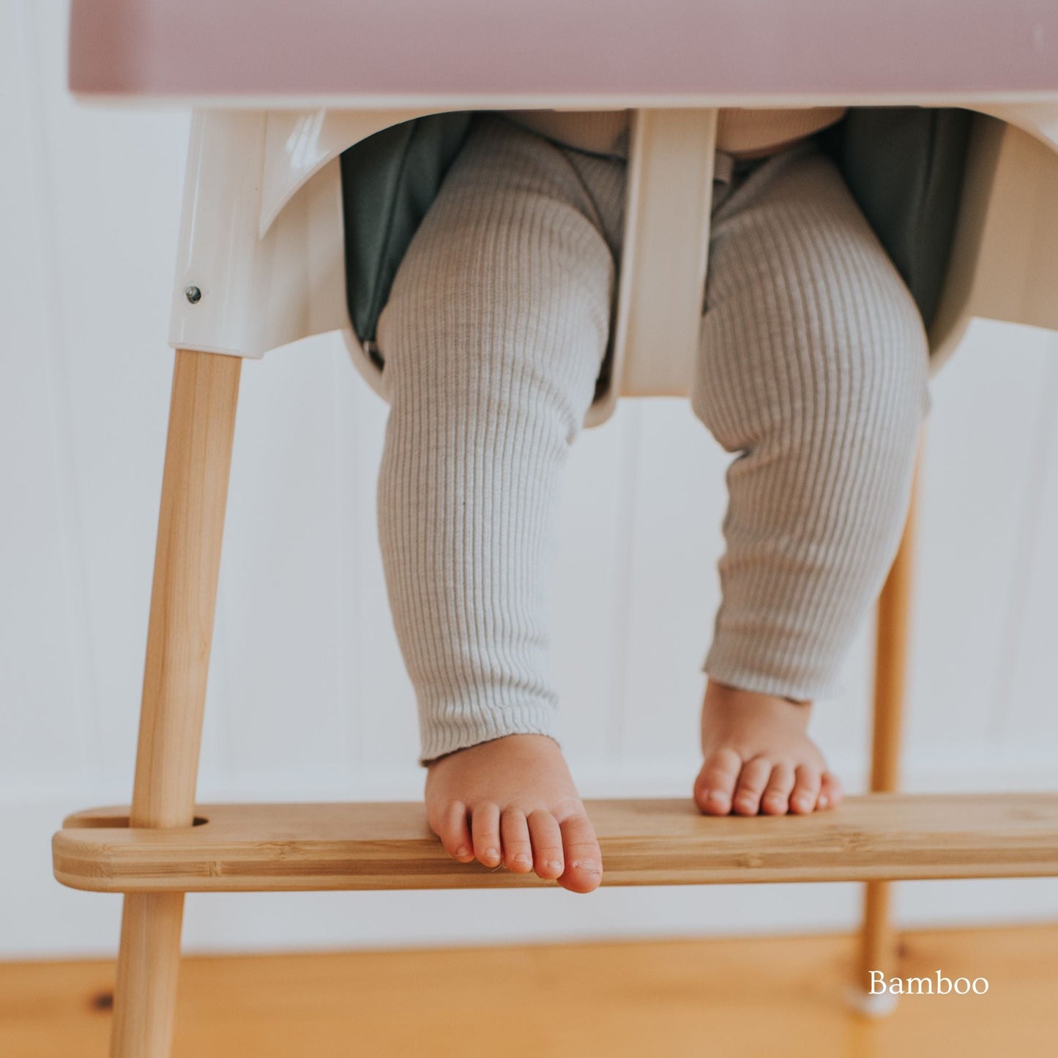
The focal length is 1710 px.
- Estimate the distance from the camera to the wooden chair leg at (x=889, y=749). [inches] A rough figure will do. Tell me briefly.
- 35 in from the camera.
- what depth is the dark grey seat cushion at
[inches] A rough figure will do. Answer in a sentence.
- The dark grey seat cushion sits about 28 in away.
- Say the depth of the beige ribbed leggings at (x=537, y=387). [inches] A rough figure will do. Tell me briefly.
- Close to 26 in.
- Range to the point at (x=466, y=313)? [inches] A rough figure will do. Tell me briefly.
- Close to 26 in.
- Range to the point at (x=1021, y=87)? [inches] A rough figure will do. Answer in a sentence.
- I'd estimate 19 in.
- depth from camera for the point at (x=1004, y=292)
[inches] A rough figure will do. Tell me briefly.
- Around 27 in.
